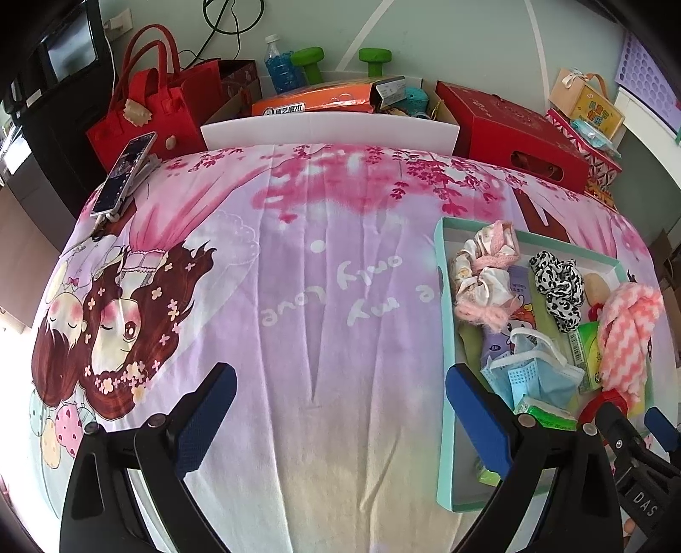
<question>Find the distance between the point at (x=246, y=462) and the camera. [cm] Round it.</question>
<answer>approximately 14 centimetres</answer>
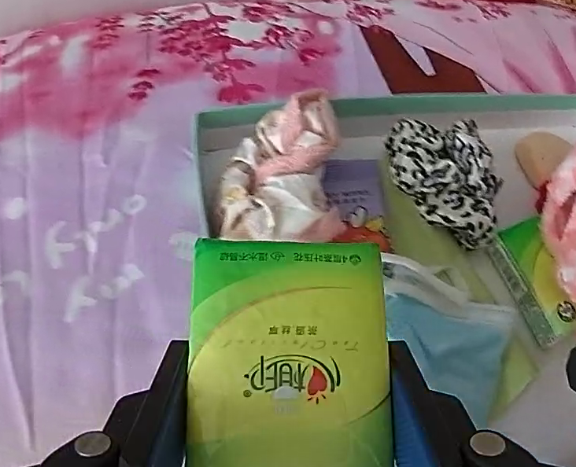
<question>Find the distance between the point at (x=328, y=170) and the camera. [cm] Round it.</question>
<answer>approximately 25 centimetres</answer>
